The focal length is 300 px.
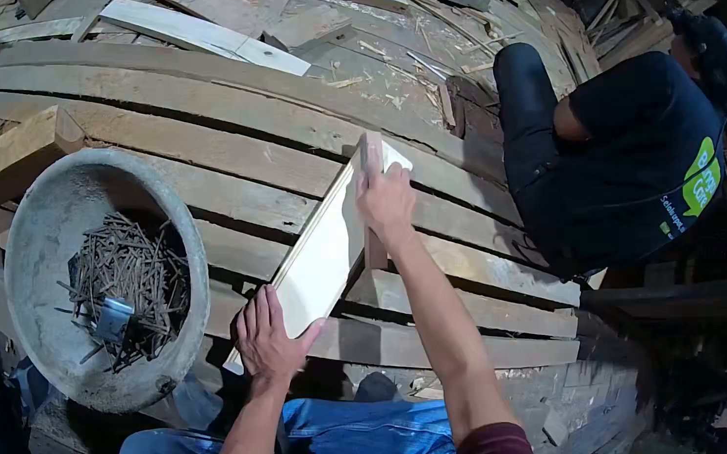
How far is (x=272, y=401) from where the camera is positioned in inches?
13.57

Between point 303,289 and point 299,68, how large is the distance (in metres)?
0.461

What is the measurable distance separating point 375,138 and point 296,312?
0.314 m

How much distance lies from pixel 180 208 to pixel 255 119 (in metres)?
0.301

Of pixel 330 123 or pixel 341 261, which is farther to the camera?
pixel 330 123

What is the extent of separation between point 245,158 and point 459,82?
0.725 meters

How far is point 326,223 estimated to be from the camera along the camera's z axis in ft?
1.580

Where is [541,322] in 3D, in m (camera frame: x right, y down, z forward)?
(0.500, 0.259, 0.704)

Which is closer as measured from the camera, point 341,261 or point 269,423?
point 269,423

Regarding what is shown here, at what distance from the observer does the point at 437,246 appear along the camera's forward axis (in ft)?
1.952

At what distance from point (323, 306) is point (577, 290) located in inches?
31.26

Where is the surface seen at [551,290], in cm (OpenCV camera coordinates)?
(51.6, 16.8, 69.7)

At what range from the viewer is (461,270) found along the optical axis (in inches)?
23.86

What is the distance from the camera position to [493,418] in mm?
234

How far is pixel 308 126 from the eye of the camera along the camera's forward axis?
527 millimetres

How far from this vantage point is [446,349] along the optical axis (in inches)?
12.67

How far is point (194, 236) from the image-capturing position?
0.835ft

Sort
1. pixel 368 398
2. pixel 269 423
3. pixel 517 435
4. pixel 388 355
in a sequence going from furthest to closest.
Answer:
pixel 388 355
pixel 368 398
pixel 269 423
pixel 517 435

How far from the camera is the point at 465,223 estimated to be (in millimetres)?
630

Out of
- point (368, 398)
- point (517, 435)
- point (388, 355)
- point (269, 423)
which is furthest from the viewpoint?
point (388, 355)

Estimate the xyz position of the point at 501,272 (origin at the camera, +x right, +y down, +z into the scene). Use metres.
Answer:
(0.323, 0.102, 0.647)

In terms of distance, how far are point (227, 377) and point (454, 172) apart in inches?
24.50
